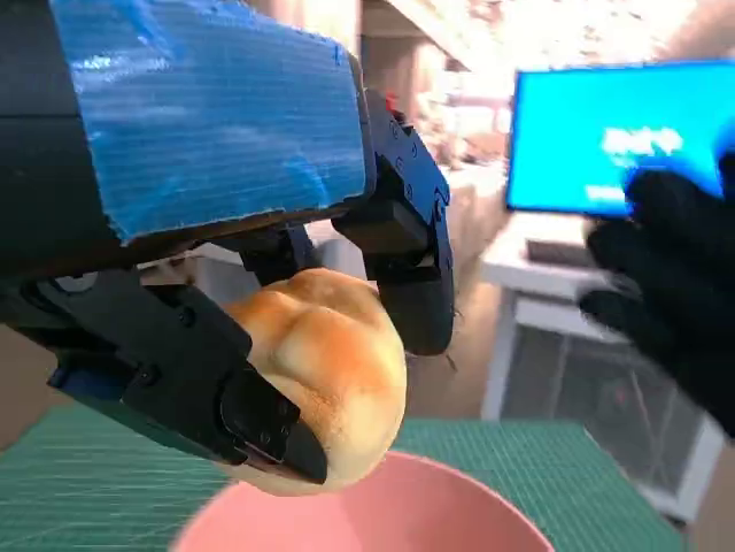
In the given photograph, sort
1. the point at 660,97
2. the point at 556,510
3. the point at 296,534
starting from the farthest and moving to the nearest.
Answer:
1. the point at 660,97
2. the point at 556,510
3. the point at 296,534

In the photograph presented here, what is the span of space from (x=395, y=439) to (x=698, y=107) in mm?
1047

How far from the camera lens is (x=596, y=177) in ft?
3.680

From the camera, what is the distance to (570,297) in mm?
1029

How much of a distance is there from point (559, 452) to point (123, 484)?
421 mm

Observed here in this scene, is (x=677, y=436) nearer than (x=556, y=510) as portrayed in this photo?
No

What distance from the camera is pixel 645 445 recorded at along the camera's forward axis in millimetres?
1238

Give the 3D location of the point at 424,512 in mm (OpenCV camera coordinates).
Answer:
(39, 156, 300)

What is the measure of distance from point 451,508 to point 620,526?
19.3 centimetres

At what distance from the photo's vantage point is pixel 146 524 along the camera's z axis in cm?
34.2

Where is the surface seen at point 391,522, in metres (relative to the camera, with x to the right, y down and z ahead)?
(0.017, 0.165, 0.304)

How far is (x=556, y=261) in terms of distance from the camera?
3.774ft

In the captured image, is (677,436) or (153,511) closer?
(153,511)

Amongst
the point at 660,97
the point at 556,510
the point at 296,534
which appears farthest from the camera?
the point at 660,97

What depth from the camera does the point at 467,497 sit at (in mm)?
286

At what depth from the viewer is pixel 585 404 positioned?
4.111ft

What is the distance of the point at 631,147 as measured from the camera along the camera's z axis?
1.074m

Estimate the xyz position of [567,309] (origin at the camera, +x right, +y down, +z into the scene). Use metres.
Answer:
(0.482, 0.074, 1.072)

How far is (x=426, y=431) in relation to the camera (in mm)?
490

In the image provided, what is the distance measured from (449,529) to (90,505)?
0.282m

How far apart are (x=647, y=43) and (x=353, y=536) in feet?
16.352

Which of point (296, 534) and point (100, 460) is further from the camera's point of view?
point (100, 460)

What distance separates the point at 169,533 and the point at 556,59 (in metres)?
4.680
